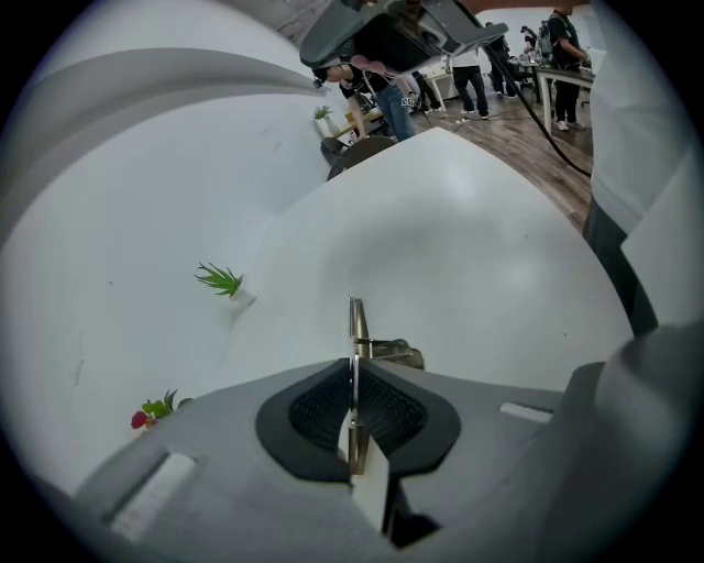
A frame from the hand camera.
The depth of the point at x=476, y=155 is 210 millimetres.
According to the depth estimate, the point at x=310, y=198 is 477 millimetres from the camera.
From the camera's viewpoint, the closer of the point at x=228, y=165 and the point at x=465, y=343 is the point at x=465, y=343.
